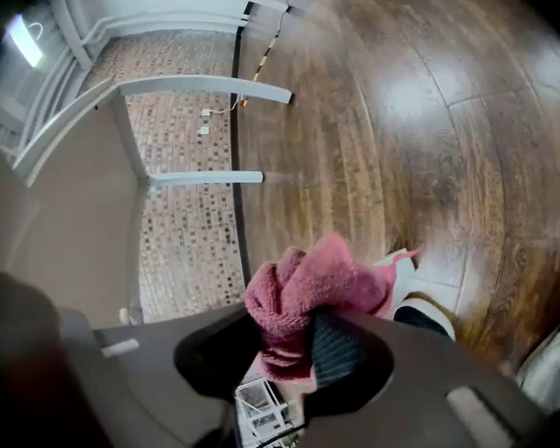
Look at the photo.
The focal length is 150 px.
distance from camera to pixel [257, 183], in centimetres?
Approx. 107.0 centimetres.
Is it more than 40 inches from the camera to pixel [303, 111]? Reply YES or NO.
NO.
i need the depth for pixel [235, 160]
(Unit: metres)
Approx. 1.588 metres.
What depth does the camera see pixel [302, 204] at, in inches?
Approx. 22.4 inches.
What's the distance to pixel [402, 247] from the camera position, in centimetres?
Approx. 25.1 centimetres.
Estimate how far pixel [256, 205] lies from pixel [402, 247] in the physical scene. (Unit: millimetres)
Approx. 1016 millimetres.
